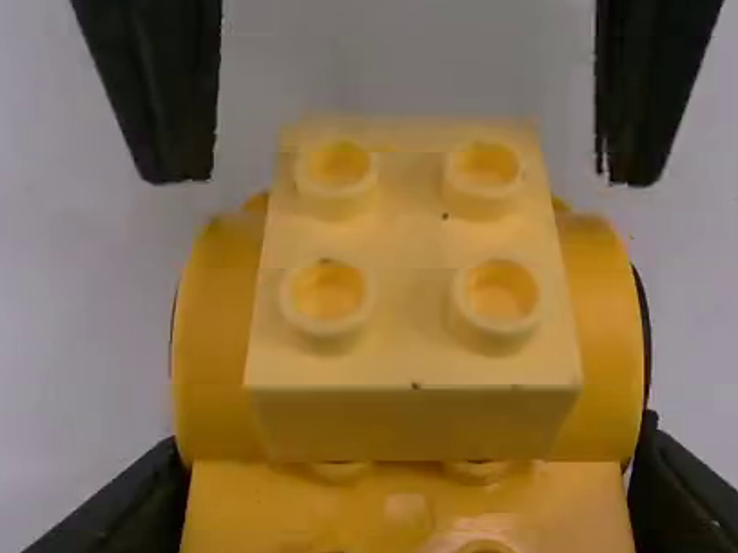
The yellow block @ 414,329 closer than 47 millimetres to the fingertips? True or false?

true

